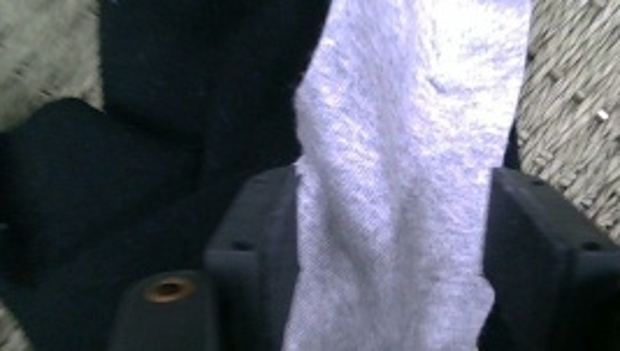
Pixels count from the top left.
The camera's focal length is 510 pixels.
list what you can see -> light grey fabric, black fabric, gripper fingers, woven beige surface
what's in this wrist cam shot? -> A close-up of a light grey piece of fabric between dark gripper fingers, with black fabric behind it and a woven beige surface underneath.
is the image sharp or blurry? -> It's soft and grainy overall, with the gripper parts noticeably out of focus.
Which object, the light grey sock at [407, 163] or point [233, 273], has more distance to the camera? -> light grey sock at [407, 163]
